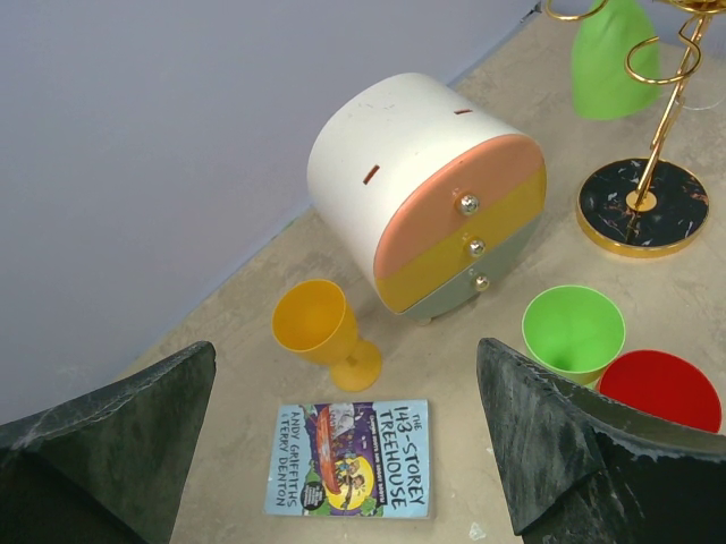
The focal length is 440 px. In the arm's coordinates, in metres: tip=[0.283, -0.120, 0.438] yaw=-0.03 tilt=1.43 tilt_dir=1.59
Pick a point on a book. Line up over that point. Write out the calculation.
Book: at (346, 458)
Where the gripper would land: (468, 501)
Gap right in the picture ≈ -0.137 m
Gap up in the picture ≈ 0.049 m
Picture right, in the arm's axes = (cos(yaw), sin(yaw)) = (cos(-0.03), sin(-0.03)) = (1.000, -0.030)
Picture up, in the arm's axes = (-sin(yaw), cos(yaw)) = (0.030, 1.000)
Move = gap right × picture right + gap up × picture up = -0.137 × (1.000, -0.030) + 0.049 × (0.030, 1.000) = (-0.136, 0.053) m
Goal = tip + move = (0.283, -0.120) + (-0.136, 0.053) = (0.147, -0.067) m
Length of the move = √((-0.136)² + 0.053²) = 0.146 m
Lined up already (within 0.02 m)? 0.146 ≥ 0.02, so no
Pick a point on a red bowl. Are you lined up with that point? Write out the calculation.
Red bowl: at (659, 384)
Where the gripper would land: (468, 501)
Gap right in the picture ≈ 0.180 m
Gap up in the picture ≈ 0.064 m
Picture right, in the arm's axes = (cos(yaw), sin(yaw)) = (cos(-0.03), sin(-0.03)) = (1.000, -0.030)
Picture up, in the arm's axes = (-sin(yaw), cos(yaw)) = (0.030, 1.000)
Move = gap right × picture right + gap up × picture up = 0.180 × (1.000, -0.030) + 0.064 × (0.030, 1.000) = (0.182, 0.059) m
Goal = tip + move = (0.283, -0.120) + (0.182, 0.059) = (0.465, -0.061) m
Length of the move = √(0.182² + 0.059²) = 0.191 m
Lined up (within 0.02 m)? 0.191 ≥ 0.02, so no
